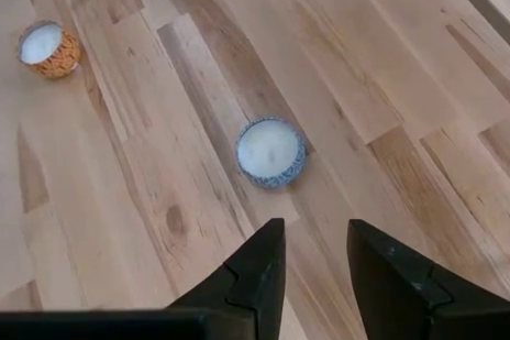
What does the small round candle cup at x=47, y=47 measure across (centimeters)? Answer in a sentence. Edge to edge, the small round candle cup at x=47, y=47 spans 7 centimeters.
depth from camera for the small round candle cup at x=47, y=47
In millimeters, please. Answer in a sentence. The small round candle cup at x=47, y=47 is at a depth of 393 millimeters.
